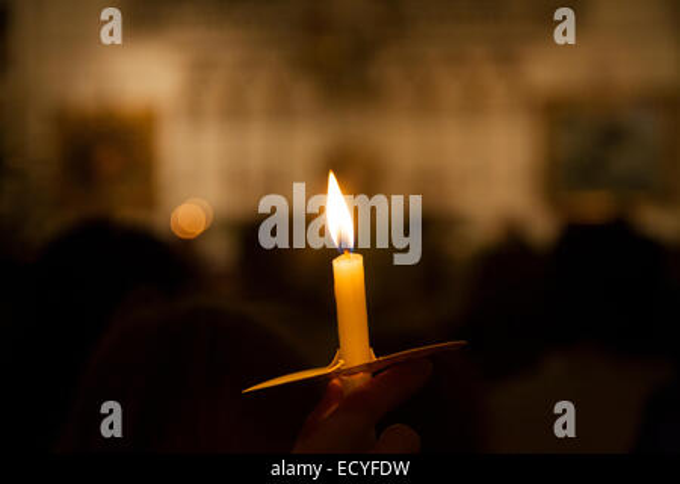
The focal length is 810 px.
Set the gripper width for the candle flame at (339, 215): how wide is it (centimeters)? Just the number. 1.0
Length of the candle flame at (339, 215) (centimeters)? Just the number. 3.1
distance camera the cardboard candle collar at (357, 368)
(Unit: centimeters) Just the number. 30.6
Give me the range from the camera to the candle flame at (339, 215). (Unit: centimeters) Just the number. 33.3
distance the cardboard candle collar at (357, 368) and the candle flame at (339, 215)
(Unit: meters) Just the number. 0.064
